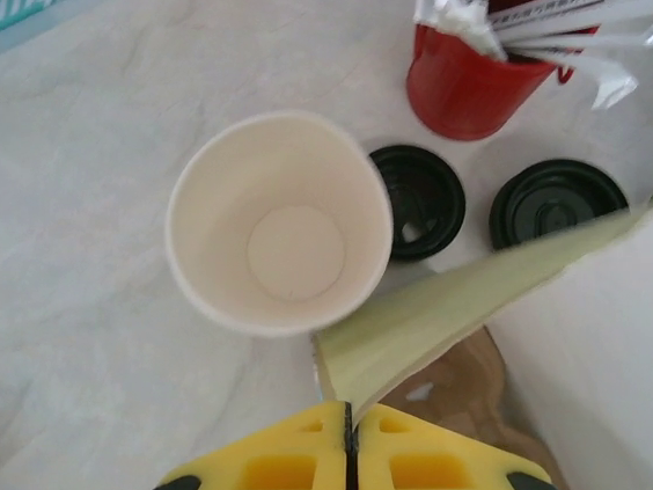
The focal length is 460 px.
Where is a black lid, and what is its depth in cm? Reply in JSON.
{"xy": [556, 195], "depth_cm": 33.2}
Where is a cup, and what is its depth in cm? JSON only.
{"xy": [278, 234], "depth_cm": 27.2}
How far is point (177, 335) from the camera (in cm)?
33.7
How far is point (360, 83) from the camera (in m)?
0.368
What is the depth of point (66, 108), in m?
0.353
